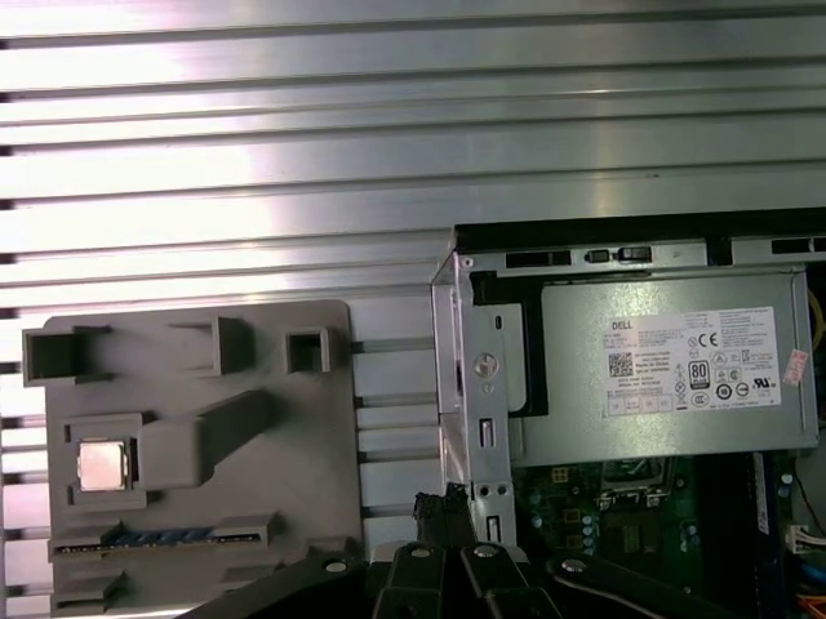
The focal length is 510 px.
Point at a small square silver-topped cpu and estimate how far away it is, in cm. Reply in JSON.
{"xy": [101, 458], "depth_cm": 34.7}
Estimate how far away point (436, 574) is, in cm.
9.9
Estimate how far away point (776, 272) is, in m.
0.219
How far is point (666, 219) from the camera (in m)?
0.208
